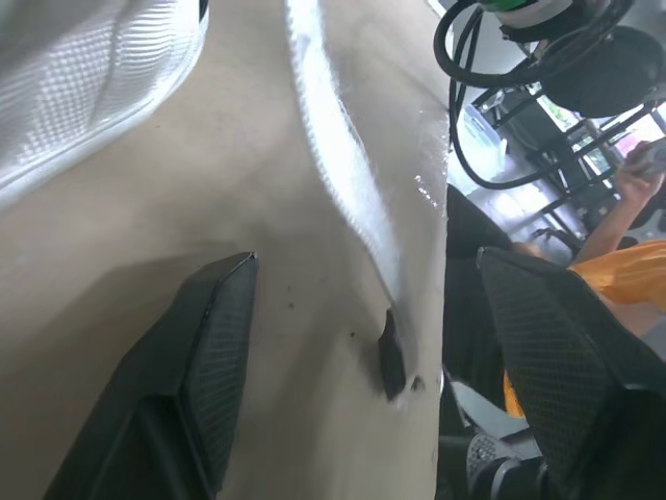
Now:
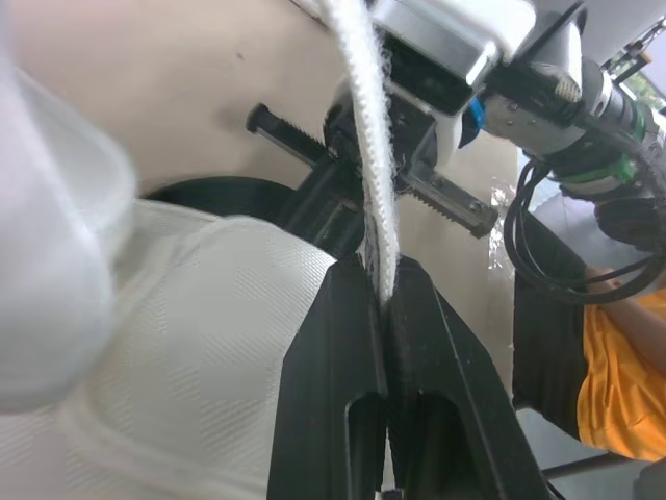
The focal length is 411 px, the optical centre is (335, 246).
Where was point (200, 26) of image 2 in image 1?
out of view
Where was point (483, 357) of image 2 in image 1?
on the gripper
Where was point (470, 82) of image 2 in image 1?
out of view
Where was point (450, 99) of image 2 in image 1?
out of view
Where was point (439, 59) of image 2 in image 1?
out of view
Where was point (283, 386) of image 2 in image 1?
on the gripper
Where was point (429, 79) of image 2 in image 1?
out of view
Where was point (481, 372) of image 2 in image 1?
on the gripper
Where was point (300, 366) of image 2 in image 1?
on the gripper
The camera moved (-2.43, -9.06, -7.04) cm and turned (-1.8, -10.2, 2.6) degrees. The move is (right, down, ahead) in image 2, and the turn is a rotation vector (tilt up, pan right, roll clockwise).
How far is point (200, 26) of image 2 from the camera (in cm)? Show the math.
Match in image 1: out of view, so can't triangulate
Depth by eye: about 26.9 cm
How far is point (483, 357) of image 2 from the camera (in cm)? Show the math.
Match in image 1: it moves with the camera, so can't triangulate
Depth by eye: about 6.4 cm
